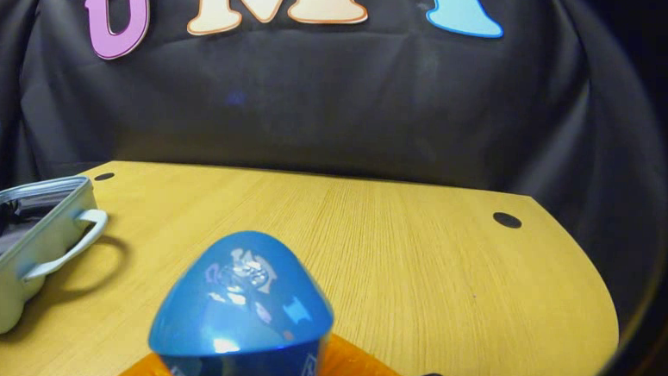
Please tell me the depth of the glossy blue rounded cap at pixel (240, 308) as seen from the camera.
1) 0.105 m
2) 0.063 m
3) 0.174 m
2
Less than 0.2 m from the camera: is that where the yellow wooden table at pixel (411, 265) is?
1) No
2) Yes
1
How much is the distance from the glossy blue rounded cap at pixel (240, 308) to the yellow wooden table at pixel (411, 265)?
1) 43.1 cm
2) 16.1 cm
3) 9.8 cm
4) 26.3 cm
4
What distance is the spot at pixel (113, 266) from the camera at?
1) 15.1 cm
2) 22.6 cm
2
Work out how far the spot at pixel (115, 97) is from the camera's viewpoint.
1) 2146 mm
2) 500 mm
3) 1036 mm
2
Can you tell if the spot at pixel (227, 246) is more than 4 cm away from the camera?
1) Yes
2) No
1
